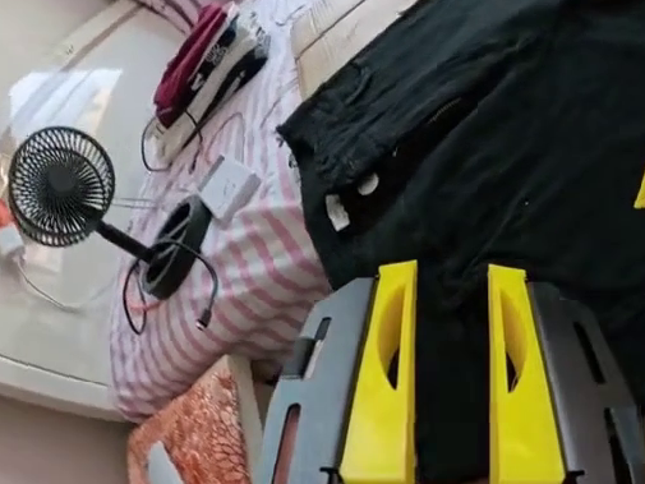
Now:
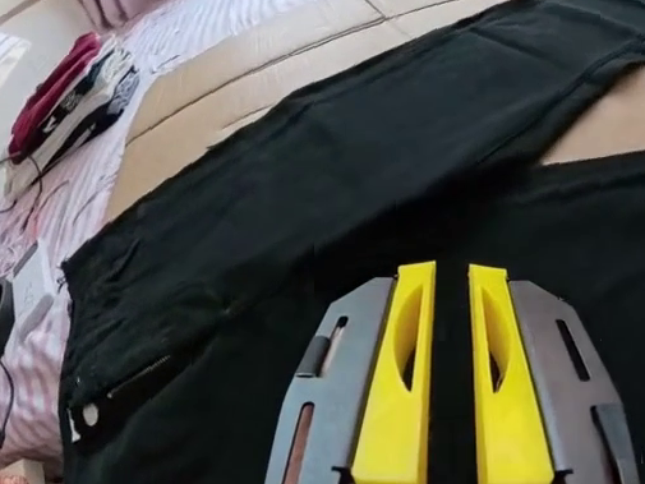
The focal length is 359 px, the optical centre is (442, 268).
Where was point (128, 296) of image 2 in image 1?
[377, 104]
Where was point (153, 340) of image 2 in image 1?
[440, 92]
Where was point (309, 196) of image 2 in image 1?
out of view
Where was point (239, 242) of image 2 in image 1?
[496, 19]
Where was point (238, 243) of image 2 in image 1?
[496, 20]
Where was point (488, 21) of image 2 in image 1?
out of view
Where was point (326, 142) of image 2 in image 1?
out of view
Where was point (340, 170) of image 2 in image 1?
out of view
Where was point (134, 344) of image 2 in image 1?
[415, 105]
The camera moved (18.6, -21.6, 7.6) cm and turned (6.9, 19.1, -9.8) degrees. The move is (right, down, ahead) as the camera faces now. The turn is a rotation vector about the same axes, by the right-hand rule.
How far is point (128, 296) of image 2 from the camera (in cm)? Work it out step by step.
Same point in image 1: (377, 104)
Lens distortion: too large to triangulate
Depth by eye ~ 33.2 cm
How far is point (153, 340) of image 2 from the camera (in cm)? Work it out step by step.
Same point in image 1: (440, 92)
Lens distortion: too large to triangulate
Depth by eye ~ 27.6 cm
